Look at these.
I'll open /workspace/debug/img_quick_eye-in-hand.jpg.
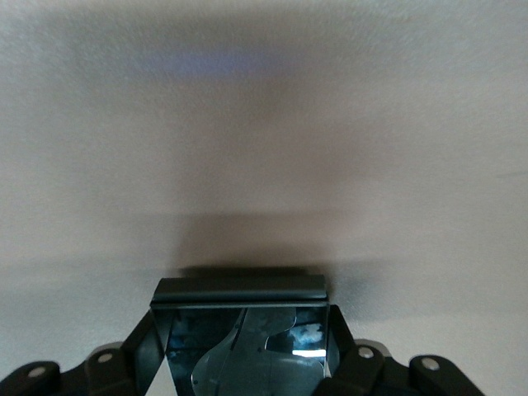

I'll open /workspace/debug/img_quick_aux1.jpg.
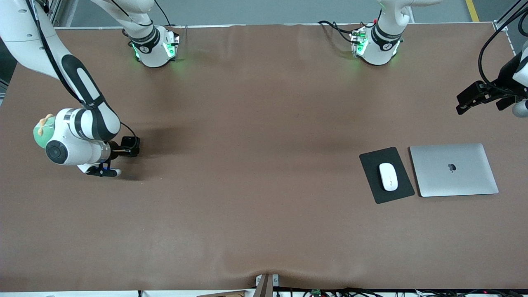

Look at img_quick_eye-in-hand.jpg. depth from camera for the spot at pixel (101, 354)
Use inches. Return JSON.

{"value_in": 4.3}

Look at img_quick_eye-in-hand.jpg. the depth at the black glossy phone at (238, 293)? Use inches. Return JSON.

{"value_in": 5.2}

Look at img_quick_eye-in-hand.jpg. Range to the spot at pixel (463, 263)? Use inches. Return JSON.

{"value_in": 5.4}

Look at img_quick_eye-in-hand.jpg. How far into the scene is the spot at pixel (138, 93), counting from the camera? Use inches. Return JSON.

{"value_in": 4.3}

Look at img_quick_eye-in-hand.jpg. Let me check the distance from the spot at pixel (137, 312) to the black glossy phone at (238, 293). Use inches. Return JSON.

{"value_in": 2.5}

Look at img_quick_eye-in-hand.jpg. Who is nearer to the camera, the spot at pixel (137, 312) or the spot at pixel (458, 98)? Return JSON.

{"value": "spot at pixel (458, 98)"}

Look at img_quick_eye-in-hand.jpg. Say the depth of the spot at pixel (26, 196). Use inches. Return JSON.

{"value_in": 5.2}

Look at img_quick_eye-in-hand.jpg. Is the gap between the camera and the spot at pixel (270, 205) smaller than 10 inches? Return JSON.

{"value": true}

